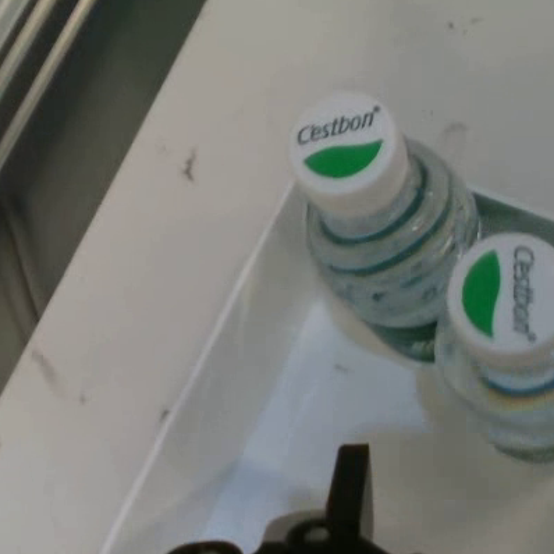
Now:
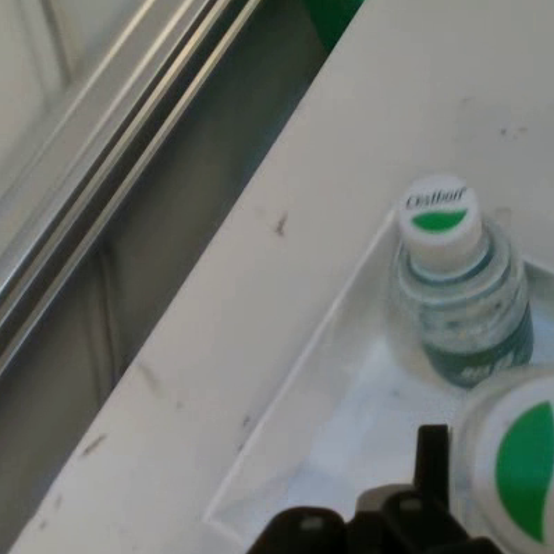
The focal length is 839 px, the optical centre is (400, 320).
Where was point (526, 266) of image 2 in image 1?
[479, 201]
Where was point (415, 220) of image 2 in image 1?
[310, 162]
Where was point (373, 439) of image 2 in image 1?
[318, 425]
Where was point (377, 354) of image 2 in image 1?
[315, 320]
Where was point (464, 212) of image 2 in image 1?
[377, 144]
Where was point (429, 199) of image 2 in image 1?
[328, 130]
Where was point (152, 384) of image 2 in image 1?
[49, 377]
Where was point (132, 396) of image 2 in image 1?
[27, 392]
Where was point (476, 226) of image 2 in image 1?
[398, 161]
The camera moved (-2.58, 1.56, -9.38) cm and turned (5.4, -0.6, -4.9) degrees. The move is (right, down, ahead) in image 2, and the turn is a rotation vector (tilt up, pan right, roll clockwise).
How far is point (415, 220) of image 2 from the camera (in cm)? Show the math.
In image 1: (310, 162)
Lens distortion: small
With the camera's turn undone = (310, 162) rotated by (-5.4, 0.6, 4.9) degrees = (330, 236)
Parallax in x = 330 - 415 = -85 px
Pixels from centre = 330 - 400 = -70 px
Depth = (focal length × move right - pixels from centre × move ahead) / parallax = (839 × (-2.58) - (-70) × (-9.38)) / (-85) = (-2164.62 - 656.6) / (-85) = -2821.22 / (-85) = 33.2 cm
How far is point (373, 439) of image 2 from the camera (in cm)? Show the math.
In image 1: (318, 425)
Lens distortion: small
With the camera's turn undone = (318, 425) rotated by (-5.4, 0.6, 4.9) degrees = (313, 499)
Parallax in x = 313 - 373 = -60 px
Pixels from centre = 313 - 400 = -87 px
Depth = (focal length × move right - pixels from centre × move ahead) / parallax = (839 × (-2.58) - (-87) × (-9.38)) / (-60) = (-2164.62 - 816.06) / (-60) = -2980.68 / (-60) = 49.7 cm
